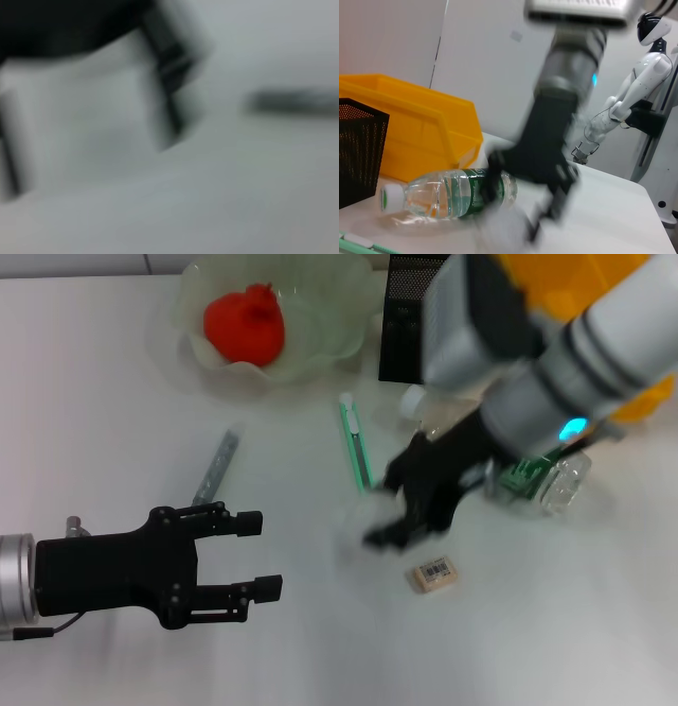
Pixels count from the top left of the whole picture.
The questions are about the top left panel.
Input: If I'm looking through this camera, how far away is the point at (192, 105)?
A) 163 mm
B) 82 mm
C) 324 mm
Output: C
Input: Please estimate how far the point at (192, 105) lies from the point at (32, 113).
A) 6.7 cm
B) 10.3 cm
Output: B
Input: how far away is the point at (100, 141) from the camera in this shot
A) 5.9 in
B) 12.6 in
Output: B
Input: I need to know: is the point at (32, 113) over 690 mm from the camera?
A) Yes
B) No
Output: B
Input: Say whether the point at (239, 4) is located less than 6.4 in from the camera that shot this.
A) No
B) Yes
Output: A
